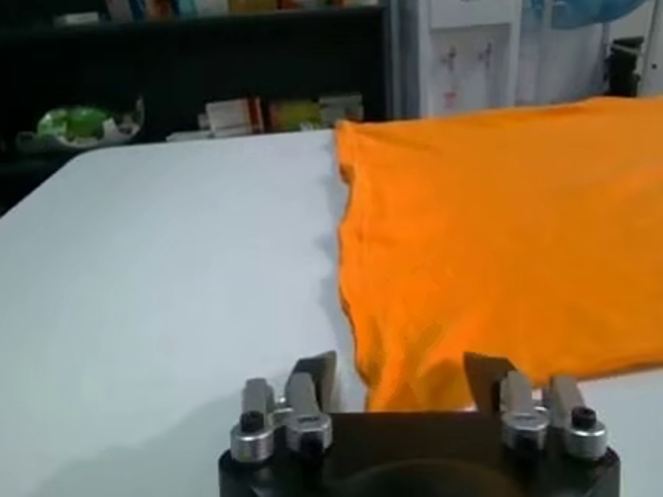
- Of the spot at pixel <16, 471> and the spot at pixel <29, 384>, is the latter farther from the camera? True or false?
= true
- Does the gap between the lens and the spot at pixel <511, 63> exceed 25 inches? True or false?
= true
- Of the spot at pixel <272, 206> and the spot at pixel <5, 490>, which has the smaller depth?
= spot at pixel <5, 490>
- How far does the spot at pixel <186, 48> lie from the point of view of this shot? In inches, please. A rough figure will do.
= 66
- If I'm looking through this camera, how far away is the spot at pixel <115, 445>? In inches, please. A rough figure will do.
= 9
